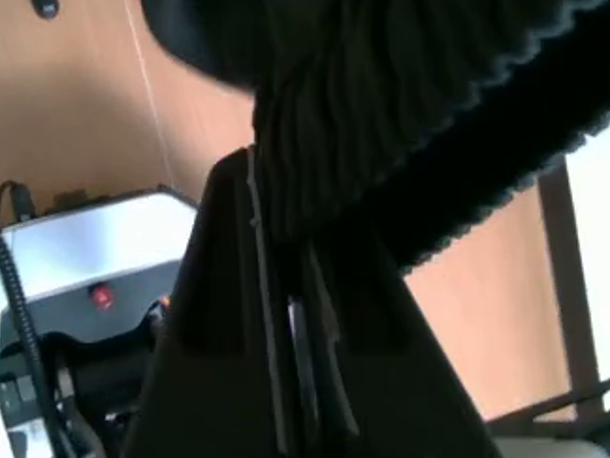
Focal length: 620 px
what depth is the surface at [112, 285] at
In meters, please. Maybe 0.834 m.
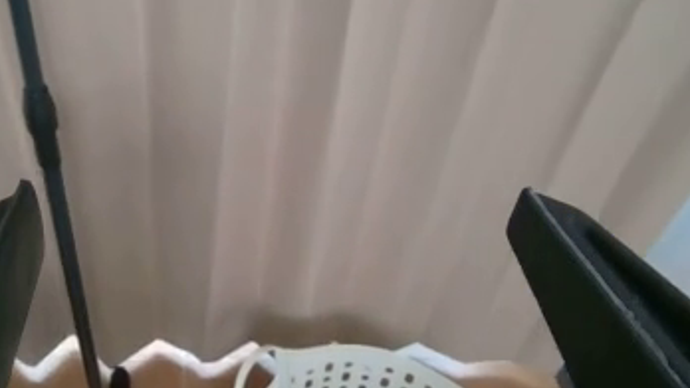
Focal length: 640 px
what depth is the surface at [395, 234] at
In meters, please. Maybe 1.176 m.
